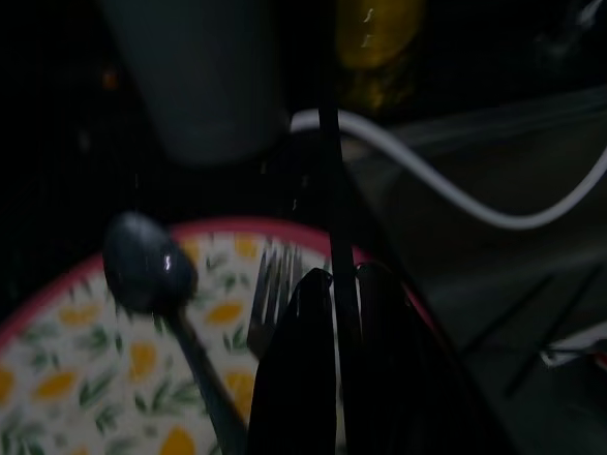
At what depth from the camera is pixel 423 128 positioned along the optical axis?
0.364 meters

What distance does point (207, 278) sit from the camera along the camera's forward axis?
0.217 meters

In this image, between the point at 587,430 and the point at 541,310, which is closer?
the point at 587,430

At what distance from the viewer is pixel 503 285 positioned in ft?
1.539

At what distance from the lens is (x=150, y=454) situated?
0.159 metres

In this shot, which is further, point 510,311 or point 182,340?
point 510,311

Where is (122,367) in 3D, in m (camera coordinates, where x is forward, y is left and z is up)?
(0.187, 0.082, -0.063)

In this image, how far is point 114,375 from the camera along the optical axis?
185 mm

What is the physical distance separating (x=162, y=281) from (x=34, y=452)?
83mm

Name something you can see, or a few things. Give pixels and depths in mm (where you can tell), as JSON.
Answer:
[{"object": "thin black chopstick", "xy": [329, 160]}, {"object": "dark spoon", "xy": [149, 268], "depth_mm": 205}, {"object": "fork", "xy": [272, 297], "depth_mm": 205}]

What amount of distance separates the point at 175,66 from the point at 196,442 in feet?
0.698

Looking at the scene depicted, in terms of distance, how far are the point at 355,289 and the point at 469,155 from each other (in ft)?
1.090

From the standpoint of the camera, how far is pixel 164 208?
0.284 metres

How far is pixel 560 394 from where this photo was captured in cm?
39.0

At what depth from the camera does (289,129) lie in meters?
0.338

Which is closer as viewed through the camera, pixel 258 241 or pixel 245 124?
pixel 258 241

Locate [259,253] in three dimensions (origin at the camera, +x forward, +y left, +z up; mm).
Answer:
(223, 24, -14)

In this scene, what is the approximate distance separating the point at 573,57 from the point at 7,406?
0.506 metres
